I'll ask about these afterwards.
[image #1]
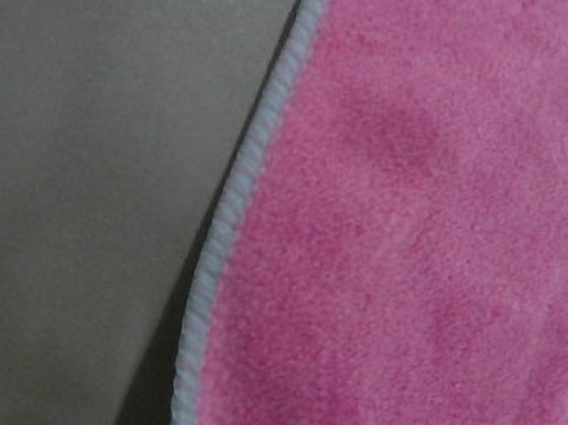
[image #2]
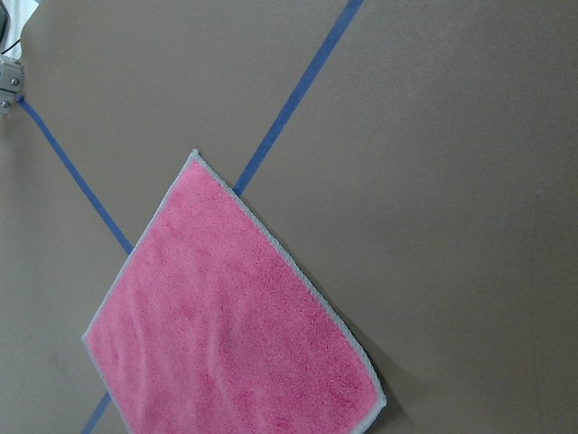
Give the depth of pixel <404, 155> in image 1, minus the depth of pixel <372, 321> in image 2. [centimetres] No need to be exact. -7 cm
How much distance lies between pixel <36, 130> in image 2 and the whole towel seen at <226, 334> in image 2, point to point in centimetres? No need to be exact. approximately 37 cm
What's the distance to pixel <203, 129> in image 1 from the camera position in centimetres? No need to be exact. approximately 16 cm
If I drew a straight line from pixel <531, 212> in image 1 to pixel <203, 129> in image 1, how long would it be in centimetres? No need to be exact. approximately 11 cm
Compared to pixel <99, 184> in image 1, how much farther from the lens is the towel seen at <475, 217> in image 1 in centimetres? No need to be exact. approximately 6 cm
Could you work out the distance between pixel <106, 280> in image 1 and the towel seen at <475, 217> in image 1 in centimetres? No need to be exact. approximately 11 cm
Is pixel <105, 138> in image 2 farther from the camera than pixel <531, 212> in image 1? yes
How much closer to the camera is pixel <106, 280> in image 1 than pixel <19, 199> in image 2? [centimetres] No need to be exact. 37 cm
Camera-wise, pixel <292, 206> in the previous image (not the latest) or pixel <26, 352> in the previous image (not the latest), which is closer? pixel <26, 352> in the previous image (not the latest)
